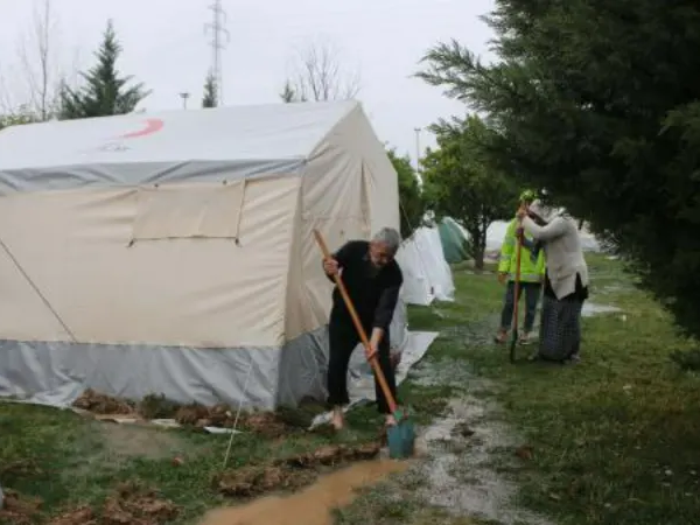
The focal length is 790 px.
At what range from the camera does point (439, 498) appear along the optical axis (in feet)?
14.3

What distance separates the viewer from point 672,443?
5.33m

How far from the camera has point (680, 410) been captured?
20.6 feet

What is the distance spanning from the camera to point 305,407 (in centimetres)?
617

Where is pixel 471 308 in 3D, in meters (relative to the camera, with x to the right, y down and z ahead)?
(1.98, 0.75, 12.98)

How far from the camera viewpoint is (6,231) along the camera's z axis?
6763mm

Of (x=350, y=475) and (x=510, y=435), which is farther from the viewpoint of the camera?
(x=510, y=435)

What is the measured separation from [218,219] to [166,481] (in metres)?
2.31

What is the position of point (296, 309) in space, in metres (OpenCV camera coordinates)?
(-0.42, 0.37, 6.22)

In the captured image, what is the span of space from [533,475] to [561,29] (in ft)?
8.54

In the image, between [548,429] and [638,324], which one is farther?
[638,324]

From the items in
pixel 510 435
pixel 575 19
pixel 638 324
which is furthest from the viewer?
pixel 638 324

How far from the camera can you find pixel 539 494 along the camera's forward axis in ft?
14.5

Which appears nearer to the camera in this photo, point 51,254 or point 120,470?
point 120,470

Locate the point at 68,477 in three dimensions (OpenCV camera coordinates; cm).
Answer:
(-165, 126, 452)

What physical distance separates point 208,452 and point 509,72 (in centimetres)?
300

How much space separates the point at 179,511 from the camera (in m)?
4.07

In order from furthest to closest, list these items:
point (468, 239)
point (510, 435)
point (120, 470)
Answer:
1. point (468, 239)
2. point (510, 435)
3. point (120, 470)

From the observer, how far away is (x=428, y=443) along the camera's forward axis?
545 centimetres

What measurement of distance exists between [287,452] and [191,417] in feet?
3.26

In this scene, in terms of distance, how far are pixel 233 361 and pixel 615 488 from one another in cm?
287

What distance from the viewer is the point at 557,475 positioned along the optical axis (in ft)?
15.5

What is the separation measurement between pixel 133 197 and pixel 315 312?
5.86 feet
